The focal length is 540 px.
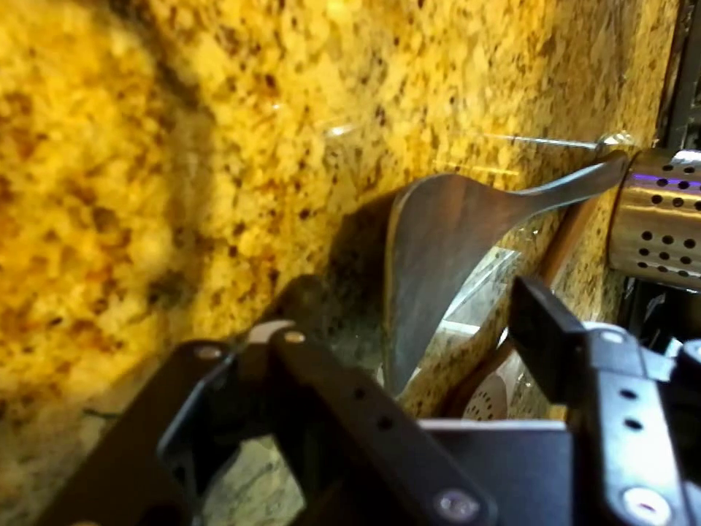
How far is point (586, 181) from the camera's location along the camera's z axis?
1.196 feet

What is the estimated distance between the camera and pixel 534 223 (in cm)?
32.4

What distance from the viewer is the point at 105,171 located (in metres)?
0.109

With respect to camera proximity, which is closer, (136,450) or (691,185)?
(136,450)

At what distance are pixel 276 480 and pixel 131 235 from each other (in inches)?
4.16

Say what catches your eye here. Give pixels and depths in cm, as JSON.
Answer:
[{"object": "wooden spatula", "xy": [437, 240], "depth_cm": 21.2}]

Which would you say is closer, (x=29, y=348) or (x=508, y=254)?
(x=29, y=348)

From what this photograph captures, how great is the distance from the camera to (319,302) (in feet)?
0.582

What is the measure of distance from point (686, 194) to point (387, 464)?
1.506 feet

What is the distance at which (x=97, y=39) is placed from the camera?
102 mm

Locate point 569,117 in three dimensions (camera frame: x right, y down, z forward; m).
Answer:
(0.131, -0.087, 0.328)

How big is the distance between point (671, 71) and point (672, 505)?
543mm

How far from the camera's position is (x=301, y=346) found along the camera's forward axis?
120mm

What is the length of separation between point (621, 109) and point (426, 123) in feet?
0.932

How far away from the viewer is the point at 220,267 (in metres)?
0.140

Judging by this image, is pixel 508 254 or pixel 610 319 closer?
pixel 508 254

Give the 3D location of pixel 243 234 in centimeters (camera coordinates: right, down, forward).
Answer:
(-2.9, -0.8, 14.3)

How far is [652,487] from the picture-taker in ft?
0.240
